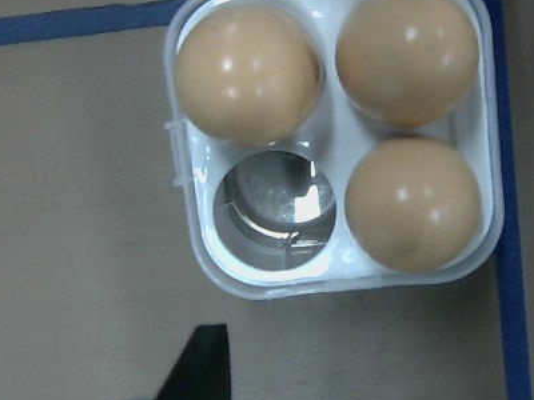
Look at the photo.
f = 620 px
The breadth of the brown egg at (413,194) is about 0.04 m.
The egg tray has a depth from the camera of 0.20 m.
